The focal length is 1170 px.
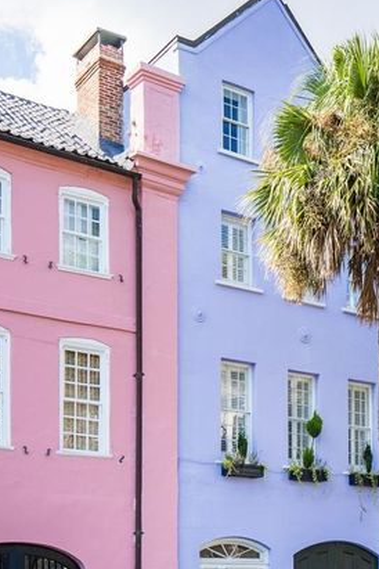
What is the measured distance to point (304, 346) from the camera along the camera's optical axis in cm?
2307

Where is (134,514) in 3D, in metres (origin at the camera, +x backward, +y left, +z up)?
(-19.84, 0.93, -3.90)

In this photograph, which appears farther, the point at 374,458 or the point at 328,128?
the point at 374,458

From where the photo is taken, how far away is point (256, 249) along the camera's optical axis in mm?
22716

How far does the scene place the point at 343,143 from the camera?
1829 centimetres

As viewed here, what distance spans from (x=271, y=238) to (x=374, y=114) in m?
2.58

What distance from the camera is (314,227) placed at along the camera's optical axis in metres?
18.2

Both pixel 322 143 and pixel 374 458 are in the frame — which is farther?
pixel 374 458

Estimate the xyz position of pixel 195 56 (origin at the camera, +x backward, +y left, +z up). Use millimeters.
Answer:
(-22369, -121, 4381)

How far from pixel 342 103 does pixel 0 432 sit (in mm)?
7556

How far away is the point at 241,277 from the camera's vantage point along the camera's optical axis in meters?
22.5

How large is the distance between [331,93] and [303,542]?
8783mm

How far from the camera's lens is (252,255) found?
890 inches

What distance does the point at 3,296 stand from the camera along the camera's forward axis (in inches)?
744

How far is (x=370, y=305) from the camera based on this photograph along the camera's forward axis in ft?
62.4

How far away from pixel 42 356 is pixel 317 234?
4.94m

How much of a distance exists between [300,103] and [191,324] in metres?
5.91

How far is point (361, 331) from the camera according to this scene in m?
24.2

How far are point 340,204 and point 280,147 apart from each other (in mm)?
1856

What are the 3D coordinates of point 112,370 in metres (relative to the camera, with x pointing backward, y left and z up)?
(-20.02, 1.31, -1.47)
